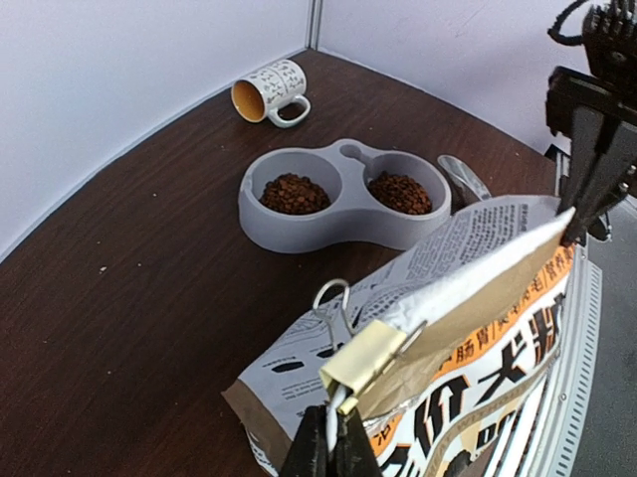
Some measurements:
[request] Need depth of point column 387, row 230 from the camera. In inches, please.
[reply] 16.9 in
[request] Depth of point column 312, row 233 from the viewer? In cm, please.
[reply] 40.9 cm
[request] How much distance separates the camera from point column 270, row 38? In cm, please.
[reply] 69.7 cm
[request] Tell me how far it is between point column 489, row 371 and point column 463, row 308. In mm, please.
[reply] 71 mm
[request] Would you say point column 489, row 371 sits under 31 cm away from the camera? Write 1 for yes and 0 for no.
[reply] 1
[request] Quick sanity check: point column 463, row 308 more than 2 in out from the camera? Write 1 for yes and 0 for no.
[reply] 1
